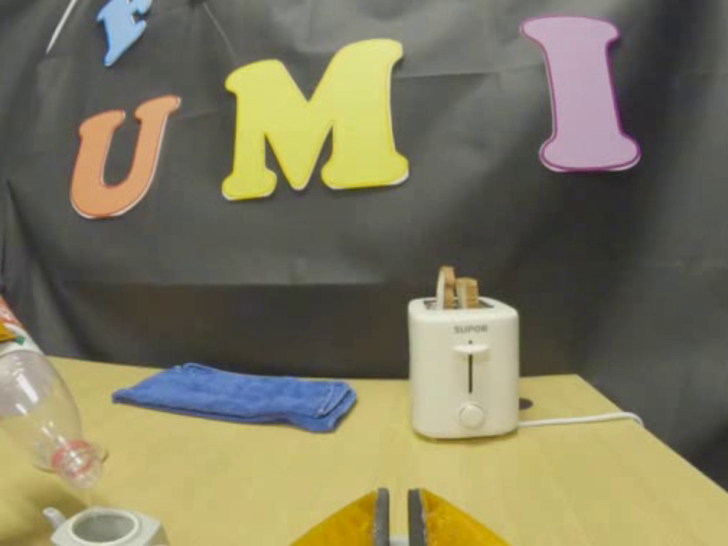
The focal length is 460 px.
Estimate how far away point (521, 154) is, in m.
0.649
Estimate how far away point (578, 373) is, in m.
0.711
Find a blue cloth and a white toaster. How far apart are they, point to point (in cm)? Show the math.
Blue cloth: at (201, 391), depth ≈ 62.5 cm
White toaster: at (463, 340), depth ≈ 48.3 cm
Gap in the image plane ≈ 38.4 cm
Depth gap = 62.5 - 48.3 = 14.2 cm
Distance = √(gap in the image plane² + depth gap²) = √(38.4² + 14.2²) = 40.9 cm
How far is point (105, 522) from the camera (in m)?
0.201
